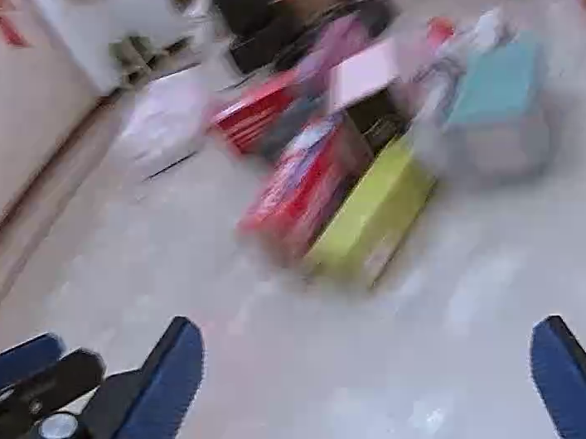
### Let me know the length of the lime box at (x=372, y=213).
It measures roughly 88 millimeters.

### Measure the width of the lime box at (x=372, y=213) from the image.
41 millimeters or so.

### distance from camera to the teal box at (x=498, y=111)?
274 millimeters or so.

